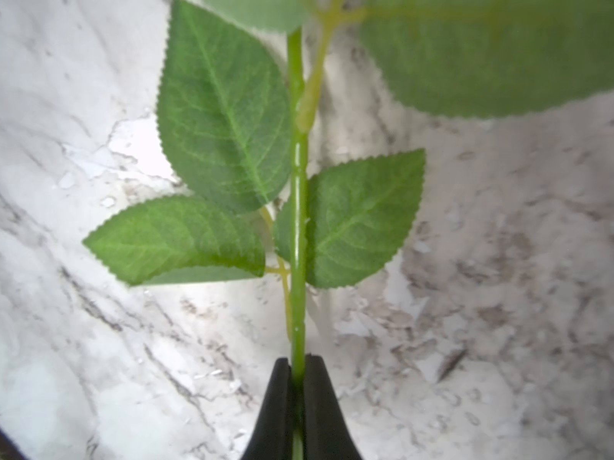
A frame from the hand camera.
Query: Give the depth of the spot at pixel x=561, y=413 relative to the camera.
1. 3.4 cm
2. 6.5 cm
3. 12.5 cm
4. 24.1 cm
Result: 3
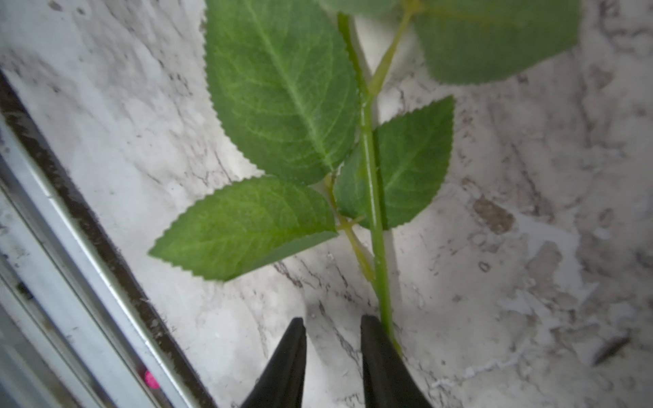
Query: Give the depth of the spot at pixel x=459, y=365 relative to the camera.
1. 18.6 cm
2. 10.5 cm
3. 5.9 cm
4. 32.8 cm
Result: 2
